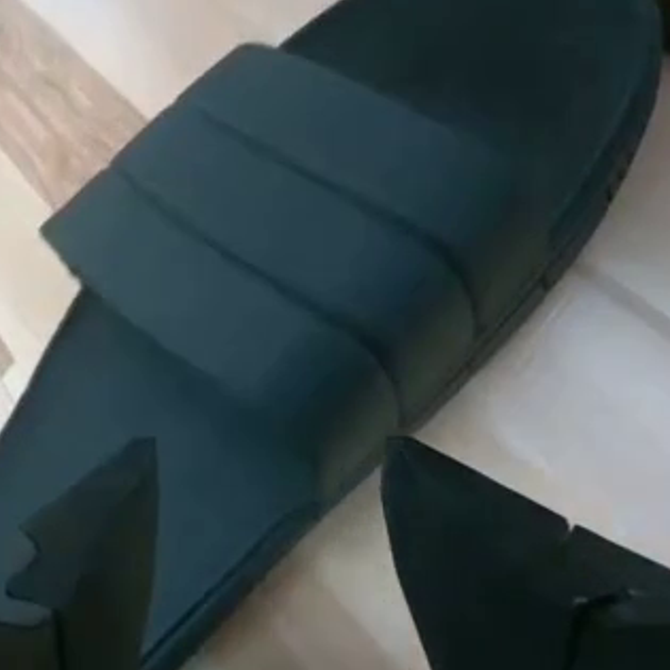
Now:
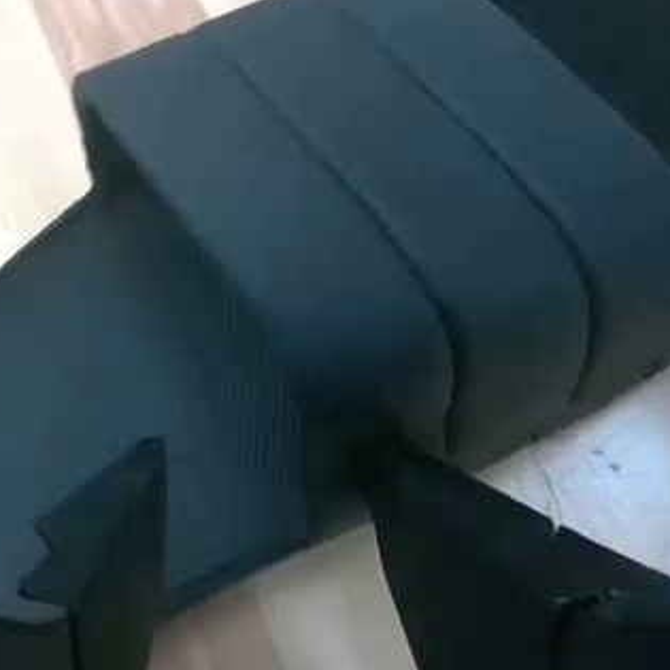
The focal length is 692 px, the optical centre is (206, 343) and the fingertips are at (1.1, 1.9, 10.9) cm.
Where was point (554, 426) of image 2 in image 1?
[479, 357]
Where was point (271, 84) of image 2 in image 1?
[175, 197]
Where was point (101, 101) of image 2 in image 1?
[62, 245]
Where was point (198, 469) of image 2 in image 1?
[225, 473]
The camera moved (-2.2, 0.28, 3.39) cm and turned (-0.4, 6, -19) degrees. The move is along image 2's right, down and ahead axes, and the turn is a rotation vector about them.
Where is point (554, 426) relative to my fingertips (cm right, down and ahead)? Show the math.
Match in image 1: (479, 357)
Lens distortion: small
Without the rotation = (479, 357) rotated by (0.4, -6, 19) degrees = (382, 425)
Parallax in x = 382 - 554 = -172 px
Pixels from centre = 382 - 206 = 176 px
Depth = (focal length * move right - pixels from centre * move ahead) / parallax = (692 * (-2.2) - 176 * 3.39) / (-172) = (-1522.4 - 596.64) / (-172) = -2119.04 / (-172) = 12.3 cm
Right of the camera = (x - centre x) * depth / focal length = (554 - 206) * 12.3 / 692 = 6.2 cm
Down from the camera = (y - centre y) * depth / focal length = (426 - 343) * 12.3 / 692 = 1.5 cm
Offset = (right, down, depth) - fingertips = (6.2, 1.5, 12.3) - (1.1, 1.9, 10.9) = (5.1, -0.4, 1.4) cm
If I closed now, would that point be between the fingertips? no
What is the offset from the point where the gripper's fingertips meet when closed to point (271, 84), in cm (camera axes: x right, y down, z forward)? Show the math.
Match in image 1: (175, 197)
Lens distortion: small
Without the rotation = (175, 197) rotated by (0.4, -6, 19) degrees = (154, 177)
Parallax in x = 154 - 271 = -117 px
Pixels from centre = 154 - 206 = -52 px
Depth = (focal length * move right - pixels from centre * move ahead) / parallax = (692 * (-2.2) - (-52) * 3.39) / (-117) = (-1522.4 - (-176.28)) / (-117) = -1346.12 / (-117) = 11.5 cm
Right of the camera = (x - centre x) * depth / focal length = (271 - 206) * 11.5 / 692 = 1.1 cm
Down from the camera = (y - centre y) * depth / focal length = (84 - 343) * 11.5 / 692 = -4.3 cm
Offset = (right, down, depth) - fingertips = (1.1, -4.3, 11.5) - (1.1, 1.9, 10.9) = (0.0, -6.2, 0.6) cm
If I closed now, would that point be between the fingertips? no
